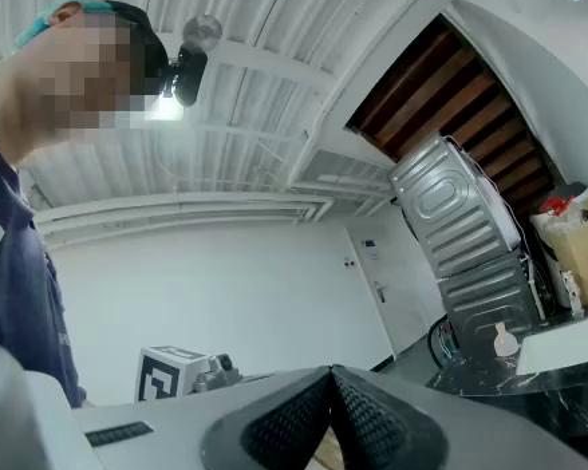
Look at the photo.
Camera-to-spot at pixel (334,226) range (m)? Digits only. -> 2.9
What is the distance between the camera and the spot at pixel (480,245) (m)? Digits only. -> 0.8
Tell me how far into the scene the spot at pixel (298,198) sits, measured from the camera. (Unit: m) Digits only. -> 2.3
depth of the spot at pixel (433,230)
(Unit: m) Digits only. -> 1.0
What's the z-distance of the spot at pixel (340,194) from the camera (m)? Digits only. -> 2.6
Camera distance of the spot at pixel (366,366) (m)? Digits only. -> 2.0
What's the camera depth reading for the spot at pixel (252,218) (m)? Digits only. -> 2.4
